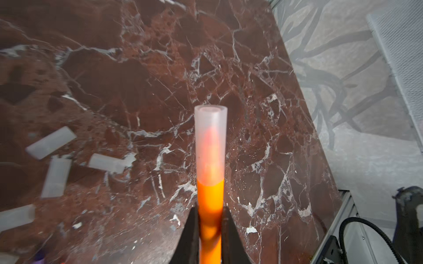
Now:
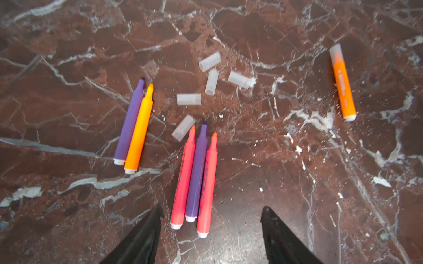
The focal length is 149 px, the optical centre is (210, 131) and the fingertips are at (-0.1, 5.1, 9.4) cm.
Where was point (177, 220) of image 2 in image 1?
out of view
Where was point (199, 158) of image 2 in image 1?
out of view
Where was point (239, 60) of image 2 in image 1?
[110, 130]
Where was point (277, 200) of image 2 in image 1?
out of view
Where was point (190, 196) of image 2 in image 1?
out of view
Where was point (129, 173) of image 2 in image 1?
out of view
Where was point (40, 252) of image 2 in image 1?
out of view
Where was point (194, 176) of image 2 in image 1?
out of view
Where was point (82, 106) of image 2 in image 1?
out of view
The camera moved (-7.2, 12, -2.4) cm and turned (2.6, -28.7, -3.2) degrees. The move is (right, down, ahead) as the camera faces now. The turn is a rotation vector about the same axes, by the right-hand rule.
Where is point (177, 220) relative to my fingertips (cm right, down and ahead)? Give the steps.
Same point in image 1: out of view, so can't triangulate
Depth by eye ≈ 17.8 cm
Right of the camera ≈ -4.0 cm
Down from the camera ≈ 10.1 cm
Offset = (right, down, depth) − fingertips = (-4.0, 10.1, 17.8) − (-0.1, 5.1, 9.4) = (-3.9, 5.0, 8.4) cm
Would the fingertips close on that exact spot? no
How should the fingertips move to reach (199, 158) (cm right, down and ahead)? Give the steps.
Same point in image 1: out of view, so can't triangulate
Depth by eye ≈ 19.9 cm
Right of the camera ≈ -1.5 cm
Down from the camera ≈ 3.4 cm
Offset = (right, down, depth) − fingertips = (-1.5, 3.4, 19.9) − (-0.1, 5.1, 9.4) = (-1.4, -1.7, 10.5) cm
Would the fingertips close on that exact spot? no
